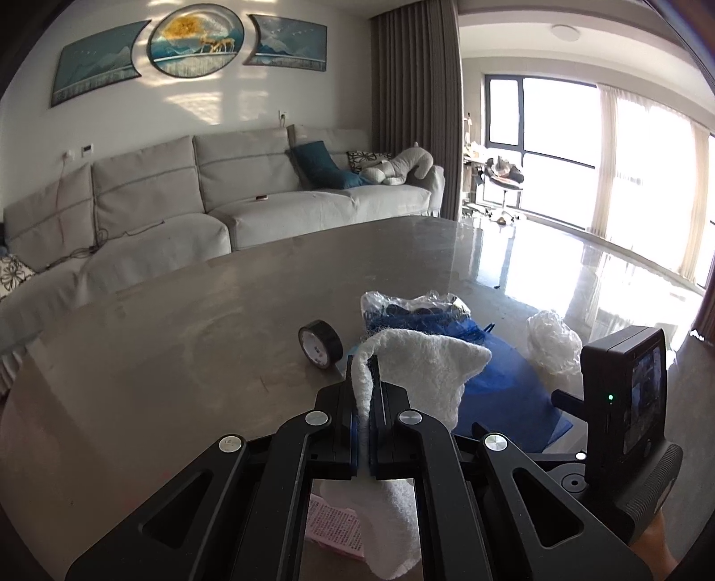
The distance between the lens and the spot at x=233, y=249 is 118.0 centimeters.
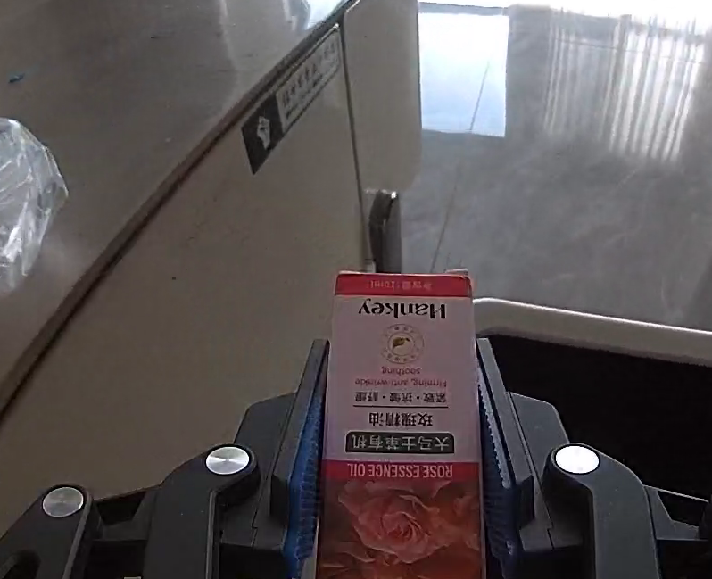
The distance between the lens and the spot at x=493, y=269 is 69.8 centimeters.
